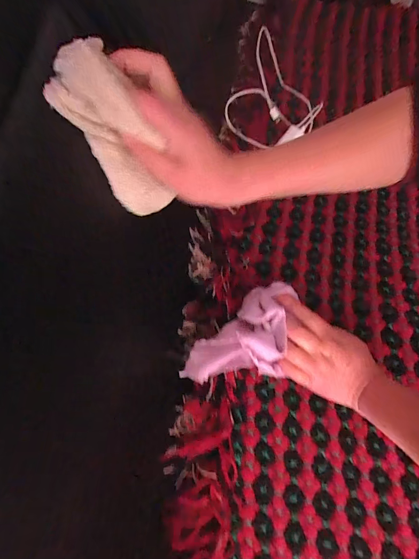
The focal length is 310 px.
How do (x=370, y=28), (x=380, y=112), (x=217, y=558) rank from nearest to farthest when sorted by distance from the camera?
(x=380, y=112), (x=217, y=558), (x=370, y=28)

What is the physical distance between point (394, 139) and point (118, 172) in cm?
25.5

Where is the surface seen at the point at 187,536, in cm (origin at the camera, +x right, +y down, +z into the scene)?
(-2.3, 27.9, 34.1)

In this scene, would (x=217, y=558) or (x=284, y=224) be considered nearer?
(x=217, y=558)

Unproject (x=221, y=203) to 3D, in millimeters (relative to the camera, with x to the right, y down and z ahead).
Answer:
(12, -78, 322)

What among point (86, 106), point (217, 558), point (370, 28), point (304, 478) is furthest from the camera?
point (370, 28)

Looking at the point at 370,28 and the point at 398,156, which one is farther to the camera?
the point at 370,28

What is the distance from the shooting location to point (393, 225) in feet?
1.640

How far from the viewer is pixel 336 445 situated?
0.395 meters

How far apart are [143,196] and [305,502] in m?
0.389

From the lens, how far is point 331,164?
1.014ft

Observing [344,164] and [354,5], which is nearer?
[344,164]

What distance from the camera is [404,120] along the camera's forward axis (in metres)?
0.281

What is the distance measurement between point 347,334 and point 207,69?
832 mm

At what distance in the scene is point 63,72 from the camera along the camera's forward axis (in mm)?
237

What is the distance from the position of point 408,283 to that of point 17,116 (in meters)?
0.553

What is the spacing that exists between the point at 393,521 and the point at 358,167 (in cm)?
39.9

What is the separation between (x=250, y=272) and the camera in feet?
1.518

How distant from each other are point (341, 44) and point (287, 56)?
4.25 inches

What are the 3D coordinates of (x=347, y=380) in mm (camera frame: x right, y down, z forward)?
(170, 124, 388)

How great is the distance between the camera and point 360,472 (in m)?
0.384

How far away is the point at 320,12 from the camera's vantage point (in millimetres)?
614

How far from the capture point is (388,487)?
1.227ft
